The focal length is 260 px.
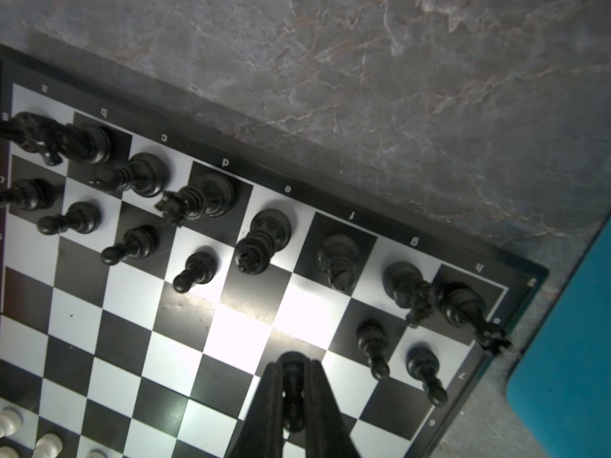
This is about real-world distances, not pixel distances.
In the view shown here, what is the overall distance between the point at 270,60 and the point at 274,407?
134 millimetres

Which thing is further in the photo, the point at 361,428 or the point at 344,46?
the point at 361,428

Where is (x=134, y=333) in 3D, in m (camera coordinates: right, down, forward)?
(-0.100, 0.057, 0.144)

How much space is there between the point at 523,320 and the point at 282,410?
0.142 metres

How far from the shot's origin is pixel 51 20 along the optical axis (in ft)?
0.411

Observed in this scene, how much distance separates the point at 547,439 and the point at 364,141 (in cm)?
15.5

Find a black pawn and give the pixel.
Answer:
[292, 413]

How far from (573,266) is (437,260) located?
7.5 cm

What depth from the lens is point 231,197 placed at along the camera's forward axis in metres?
0.118

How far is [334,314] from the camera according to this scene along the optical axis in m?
0.133

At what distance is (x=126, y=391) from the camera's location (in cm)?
15.4

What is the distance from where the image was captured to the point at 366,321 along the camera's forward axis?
0.133 m

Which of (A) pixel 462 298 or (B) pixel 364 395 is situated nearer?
(A) pixel 462 298

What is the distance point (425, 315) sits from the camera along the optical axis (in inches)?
3.87

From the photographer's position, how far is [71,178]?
0.413ft

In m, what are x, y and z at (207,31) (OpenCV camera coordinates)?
(-0.048, -0.091, 0.123)

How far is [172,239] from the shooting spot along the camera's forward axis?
130mm
